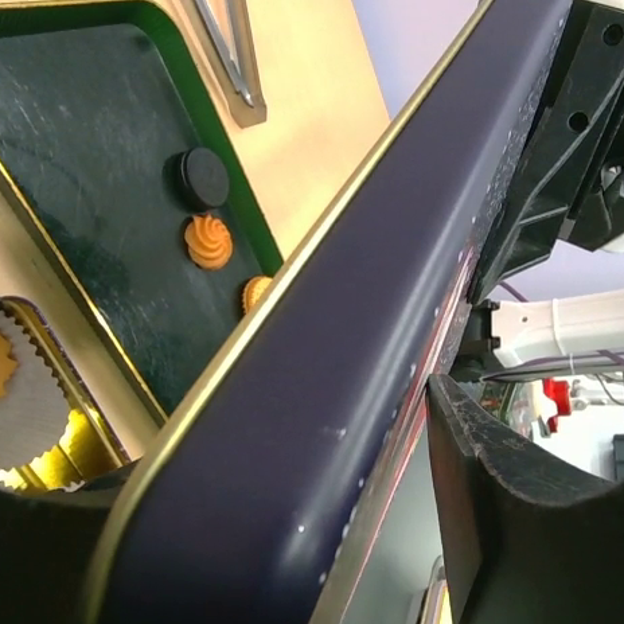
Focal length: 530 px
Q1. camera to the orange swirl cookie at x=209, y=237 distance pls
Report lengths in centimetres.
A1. The depth is 38.2 cm.

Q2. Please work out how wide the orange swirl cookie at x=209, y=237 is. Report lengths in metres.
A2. Looks like 0.037 m.

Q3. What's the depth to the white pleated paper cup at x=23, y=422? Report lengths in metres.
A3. It's roughly 0.243 m from the lens.

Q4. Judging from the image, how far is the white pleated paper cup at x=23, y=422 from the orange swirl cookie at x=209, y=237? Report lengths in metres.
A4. 0.181 m or so.

